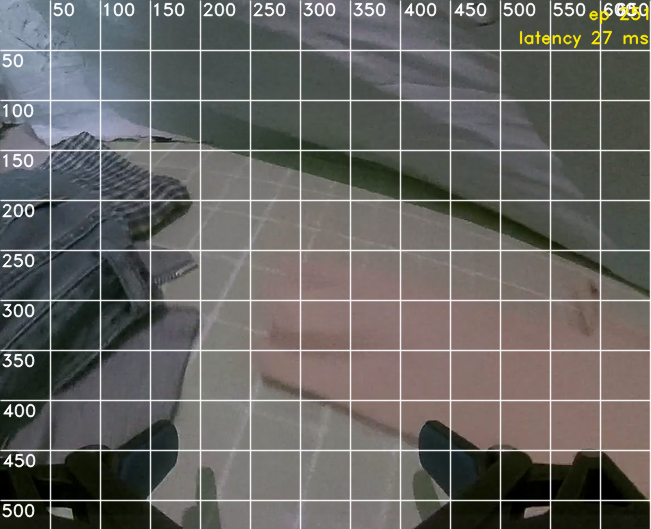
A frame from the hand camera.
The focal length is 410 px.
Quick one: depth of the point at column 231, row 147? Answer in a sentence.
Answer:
From where the picture was taken, the point at column 231, row 147 is about 14.1in away.
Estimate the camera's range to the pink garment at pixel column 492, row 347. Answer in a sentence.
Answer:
Seen from the camera, the pink garment at pixel column 492, row 347 lies at a depth of 9.5in.
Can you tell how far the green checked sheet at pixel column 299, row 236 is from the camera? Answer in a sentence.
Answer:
The camera is separated from the green checked sheet at pixel column 299, row 236 by 11.2in.
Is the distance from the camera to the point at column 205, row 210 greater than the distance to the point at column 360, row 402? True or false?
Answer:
true
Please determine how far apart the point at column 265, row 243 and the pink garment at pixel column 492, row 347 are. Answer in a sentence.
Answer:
The Euclidean distance from the point at column 265, row 243 to the pink garment at pixel column 492, row 347 measures 6.4in.
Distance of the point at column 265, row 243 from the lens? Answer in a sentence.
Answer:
The camera depth at the point at column 265, row 243 is 10.9in.
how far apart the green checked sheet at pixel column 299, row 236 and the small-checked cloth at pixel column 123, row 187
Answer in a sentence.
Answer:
The actual distance between the green checked sheet at pixel column 299, row 236 and the small-checked cloth at pixel column 123, row 187 is close to 5.5in.
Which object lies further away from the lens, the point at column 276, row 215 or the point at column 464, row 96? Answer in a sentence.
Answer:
Between the point at column 464, row 96 and the point at column 276, row 215, the one that lies farther from the camera is the point at column 276, row 215.
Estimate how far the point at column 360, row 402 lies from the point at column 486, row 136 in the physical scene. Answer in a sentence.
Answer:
Measured in 3D, the distance from the point at column 486, row 136 to the point at column 360, row 402 is 8.0in.
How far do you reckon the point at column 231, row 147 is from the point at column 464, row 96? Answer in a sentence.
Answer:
The point at column 464, row 96 lies at a distance from the point at column 231, row 147 of about 8.1in.
